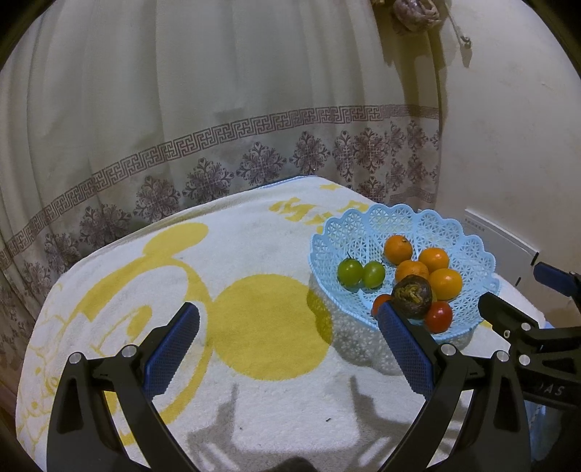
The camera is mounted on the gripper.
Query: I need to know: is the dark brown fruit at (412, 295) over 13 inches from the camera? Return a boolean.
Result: false
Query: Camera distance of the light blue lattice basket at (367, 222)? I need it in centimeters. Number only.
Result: 29.5
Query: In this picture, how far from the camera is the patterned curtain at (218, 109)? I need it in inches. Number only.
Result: 18.8
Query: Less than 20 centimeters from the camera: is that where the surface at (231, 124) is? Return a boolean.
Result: false
